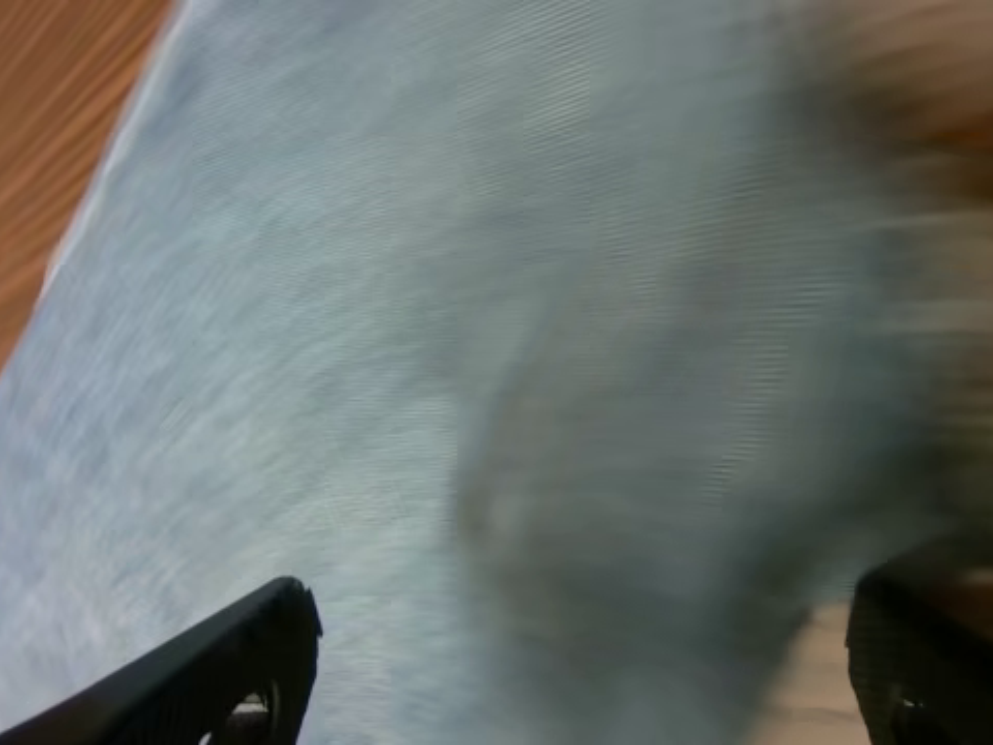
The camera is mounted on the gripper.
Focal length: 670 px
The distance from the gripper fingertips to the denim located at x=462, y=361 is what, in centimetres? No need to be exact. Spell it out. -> Five centimetres.
